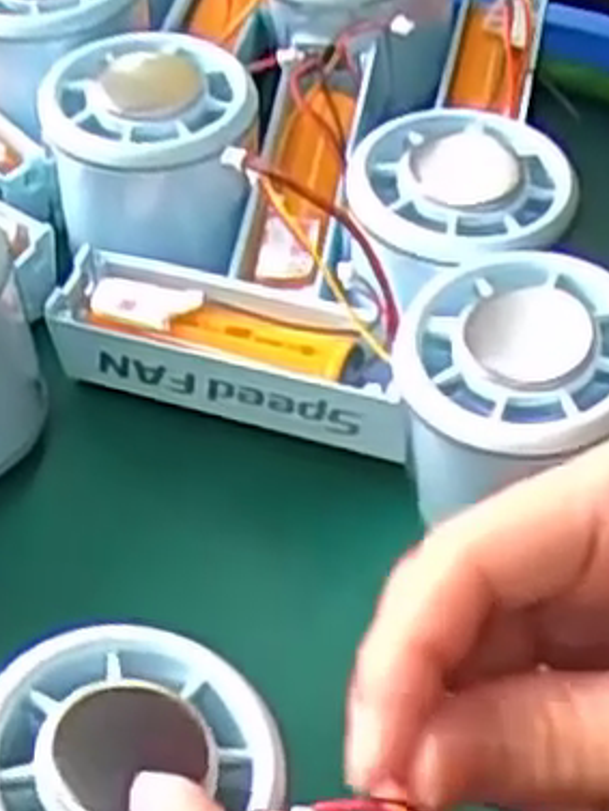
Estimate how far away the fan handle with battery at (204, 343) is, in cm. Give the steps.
Edge pixels: (45, 309), (400, 401)
True span ~ 9.5 cm
Span in the image = sqrt((400 - 45)**2 + (401 - 309)**2) = 367 px
Focal length ~ 1430 px
Distance = focal length * true span / span in the image = 1430 * 9.5 / 367 = 37.0 cm
